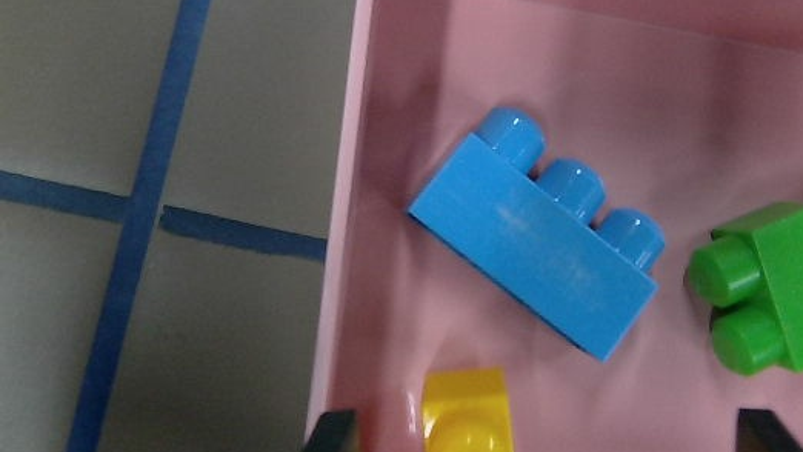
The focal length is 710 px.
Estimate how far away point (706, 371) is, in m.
0.318
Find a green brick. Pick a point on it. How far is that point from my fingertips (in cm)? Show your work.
Where the fingertips would meet: at (551, 426), depth ≈ 16.0 cm
Green brick: at (774, 279), depth ≈ 28.9 cm
Forward = object depth - fingertip depth = 28.9 - 16.0 = 12.9 cm
Right of the fingertips ≈ 10.0 cm
Down from the fingertips ≈ -1.3 cm
Total distance = √(forward² + right² + down²) = √(12.9² + 10.0² + (-1.3)²) = 16.4 cm
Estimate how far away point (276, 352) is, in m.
0.276
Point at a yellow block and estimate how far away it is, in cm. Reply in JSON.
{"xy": [466, 402], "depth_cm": 25.1}
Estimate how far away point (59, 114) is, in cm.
26.0
